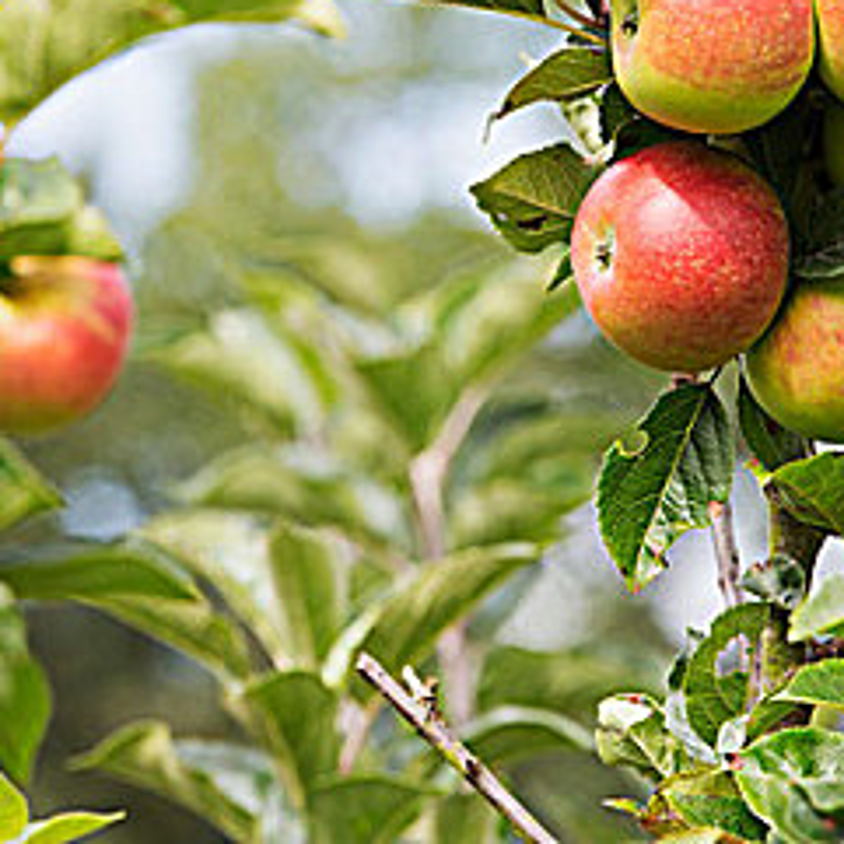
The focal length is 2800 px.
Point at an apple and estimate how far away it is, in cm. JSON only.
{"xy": [681, 257], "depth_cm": 84.4}
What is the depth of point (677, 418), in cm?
89.9
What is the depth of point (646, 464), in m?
0.894
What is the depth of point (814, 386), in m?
0.851
